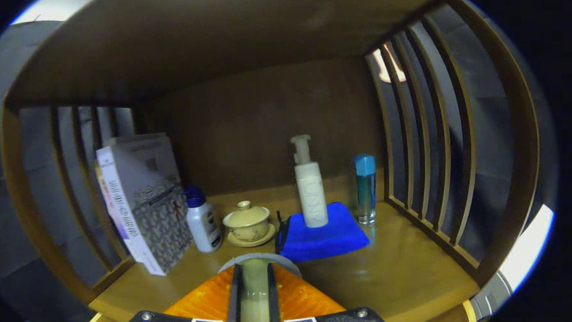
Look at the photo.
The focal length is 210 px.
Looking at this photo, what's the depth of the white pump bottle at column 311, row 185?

Its depth is about 34.3cm.

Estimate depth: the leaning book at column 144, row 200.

Maybe 25.1cm.

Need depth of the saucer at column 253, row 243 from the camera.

Around 31.5cm.

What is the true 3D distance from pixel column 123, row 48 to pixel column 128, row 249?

38.0cm

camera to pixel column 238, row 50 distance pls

Depth: 27.4cm.

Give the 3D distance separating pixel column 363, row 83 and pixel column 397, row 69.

They're about 12.2cm apart.

